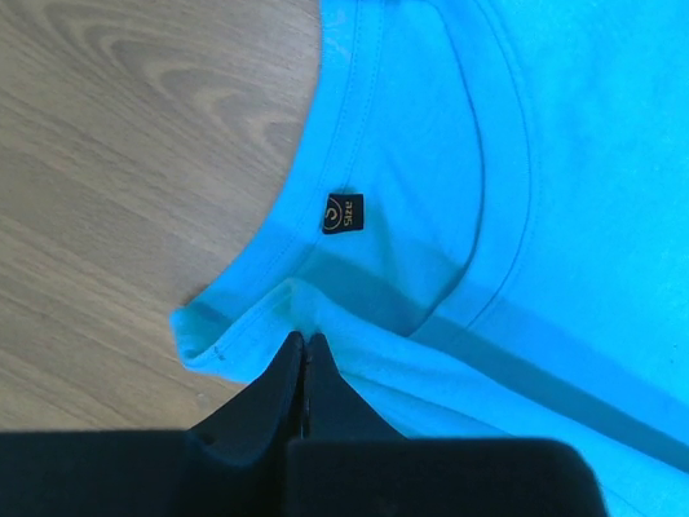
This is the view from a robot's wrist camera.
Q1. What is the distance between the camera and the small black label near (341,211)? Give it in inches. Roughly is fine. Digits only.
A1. 8

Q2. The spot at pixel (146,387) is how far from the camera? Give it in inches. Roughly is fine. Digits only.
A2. 9

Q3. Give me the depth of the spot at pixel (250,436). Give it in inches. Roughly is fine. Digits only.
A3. 3

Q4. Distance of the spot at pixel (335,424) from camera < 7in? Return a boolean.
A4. True

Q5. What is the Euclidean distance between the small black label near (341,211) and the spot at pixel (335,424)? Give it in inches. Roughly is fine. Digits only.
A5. 5

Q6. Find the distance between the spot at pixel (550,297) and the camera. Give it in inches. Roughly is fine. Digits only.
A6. 8

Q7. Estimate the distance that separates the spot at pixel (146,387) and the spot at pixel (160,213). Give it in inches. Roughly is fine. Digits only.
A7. 3

